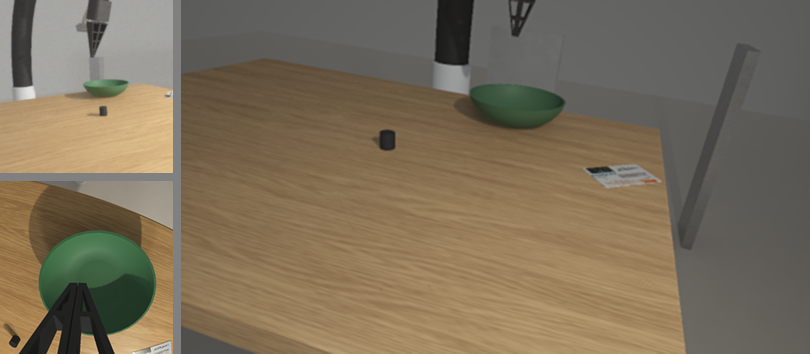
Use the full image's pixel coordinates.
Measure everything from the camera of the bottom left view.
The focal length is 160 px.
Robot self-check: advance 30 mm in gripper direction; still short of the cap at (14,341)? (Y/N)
Y.
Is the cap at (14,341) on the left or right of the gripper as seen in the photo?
Left, as far as I can tell.
